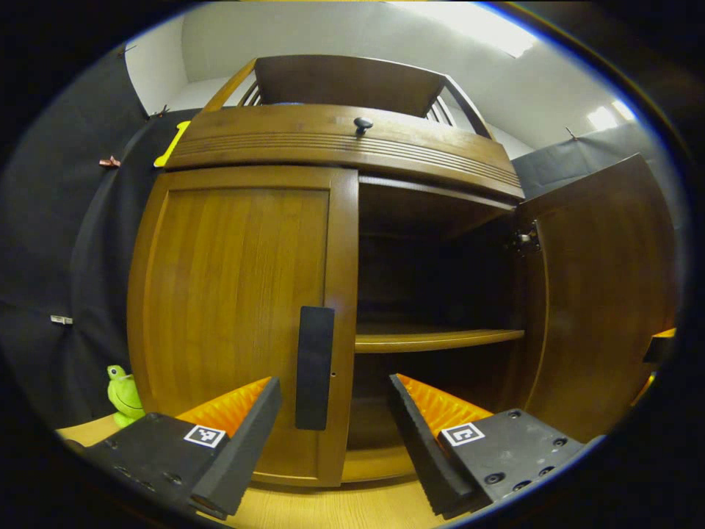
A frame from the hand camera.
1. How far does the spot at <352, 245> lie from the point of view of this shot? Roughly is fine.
25cm
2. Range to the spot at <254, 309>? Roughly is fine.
22cm
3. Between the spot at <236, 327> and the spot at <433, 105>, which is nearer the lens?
the spot at <236, 327>
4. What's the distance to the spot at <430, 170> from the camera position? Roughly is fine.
28cm
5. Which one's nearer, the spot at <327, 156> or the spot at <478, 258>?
the spot at <327, 156>
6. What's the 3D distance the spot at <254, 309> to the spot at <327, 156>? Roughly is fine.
22cm
